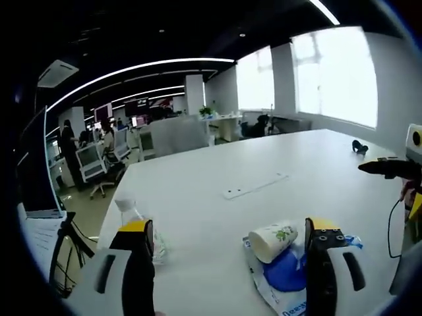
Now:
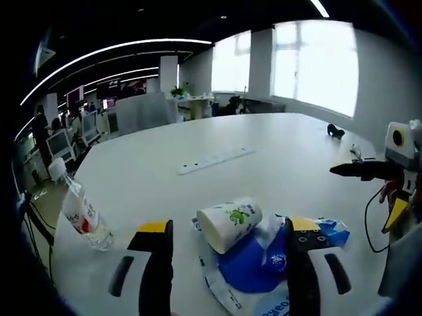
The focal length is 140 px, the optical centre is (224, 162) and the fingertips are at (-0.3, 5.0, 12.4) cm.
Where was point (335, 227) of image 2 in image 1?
[353, 241]
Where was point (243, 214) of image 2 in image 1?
[285, 234]
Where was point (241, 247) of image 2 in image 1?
[280, 258]
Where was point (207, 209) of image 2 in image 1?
[258, 230]
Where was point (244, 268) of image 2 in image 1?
[283, 273]
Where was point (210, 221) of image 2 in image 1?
[262, 239]
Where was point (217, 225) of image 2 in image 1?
[267, 241]
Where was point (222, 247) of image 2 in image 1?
[269, 258]
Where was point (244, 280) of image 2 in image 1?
[282, 282]
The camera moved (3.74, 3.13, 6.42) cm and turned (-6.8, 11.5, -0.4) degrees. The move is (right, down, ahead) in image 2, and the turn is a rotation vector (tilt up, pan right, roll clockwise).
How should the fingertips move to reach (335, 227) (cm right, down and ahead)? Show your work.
Same point in image 1: (353, 241)
Lens distortion: too large to triangulate
Depth ≈ 16.8 cm
Right of the camera ≈ 19.4 cm
Down from the camera ≈ 11.4 cm
Offset = (right, down, depth) - fingertips = (19.4, 11.4, 16.8) - (-0.3, 5.0, 12.4) = (19.7, 6.4, 4.4) cm
Between the fingers? no
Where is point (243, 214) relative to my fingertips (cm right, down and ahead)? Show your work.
Same point in image 1: (285, 234)
Lens distortion: too large to triangulate
Depth ≈ 18.1 cm
Right of the camera ≈ 2.6 cm
Down from the camera ≈ 7.2 cm
Offset = (right, down, depth) - fingertips = (2.6, 7.2, 18.1) - (-0.3, 5.0, 12.4) = (2.9, 2.2, 5.7) cm
Between the fingers? no
